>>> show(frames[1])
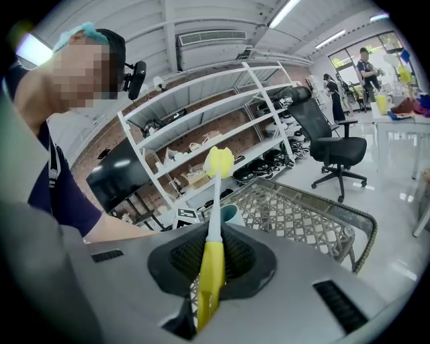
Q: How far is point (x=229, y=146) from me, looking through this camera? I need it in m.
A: 1.88 m
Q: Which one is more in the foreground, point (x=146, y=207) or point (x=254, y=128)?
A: Point (x=146, y=207)
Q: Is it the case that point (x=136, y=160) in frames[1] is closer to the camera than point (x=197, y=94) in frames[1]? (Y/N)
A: Y
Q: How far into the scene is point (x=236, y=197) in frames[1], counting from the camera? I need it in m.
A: 0.57 m
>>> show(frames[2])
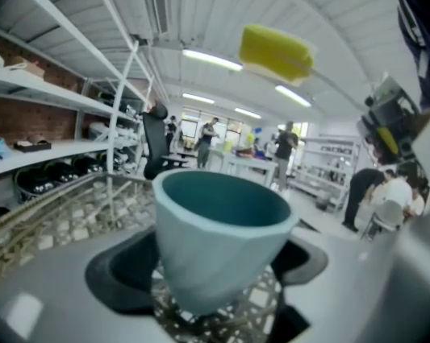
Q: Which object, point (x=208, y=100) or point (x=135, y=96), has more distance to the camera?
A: Point (x=208, y=100)
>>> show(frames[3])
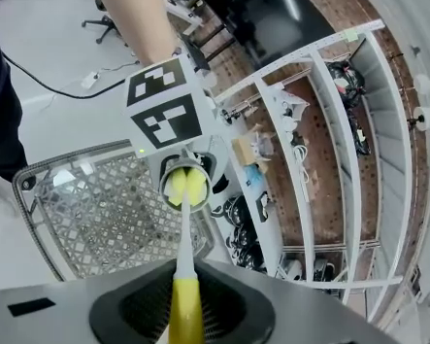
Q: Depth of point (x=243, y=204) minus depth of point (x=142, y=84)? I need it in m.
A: 1.49 m
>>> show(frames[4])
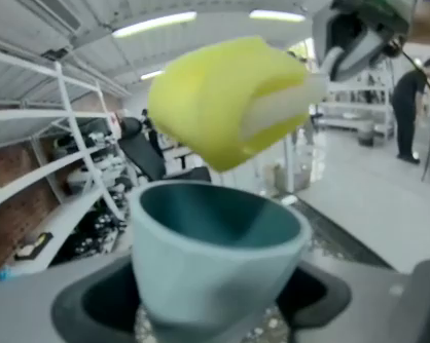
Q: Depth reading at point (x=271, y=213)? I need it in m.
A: 0.11 m
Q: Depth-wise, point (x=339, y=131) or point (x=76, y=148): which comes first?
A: Point (x=76, y=148)
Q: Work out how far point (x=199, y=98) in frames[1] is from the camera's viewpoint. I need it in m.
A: 1.53 m
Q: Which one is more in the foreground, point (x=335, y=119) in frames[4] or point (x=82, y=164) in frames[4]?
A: Point (x=82, y=164) in frames[4]
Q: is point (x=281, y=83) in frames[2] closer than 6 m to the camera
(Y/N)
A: Y
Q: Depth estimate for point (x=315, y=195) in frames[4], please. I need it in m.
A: 1.46 m
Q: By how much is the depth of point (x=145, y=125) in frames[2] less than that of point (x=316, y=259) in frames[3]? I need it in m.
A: 0.59 m
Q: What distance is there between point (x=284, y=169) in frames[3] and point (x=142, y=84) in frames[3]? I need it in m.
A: 1.77 m
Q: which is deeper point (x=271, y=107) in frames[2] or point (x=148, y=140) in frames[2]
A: Point (x=271, y=107) in frames[2]
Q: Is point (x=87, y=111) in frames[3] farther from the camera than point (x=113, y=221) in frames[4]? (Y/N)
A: N
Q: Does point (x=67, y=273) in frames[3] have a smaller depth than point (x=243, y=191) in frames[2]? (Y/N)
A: N
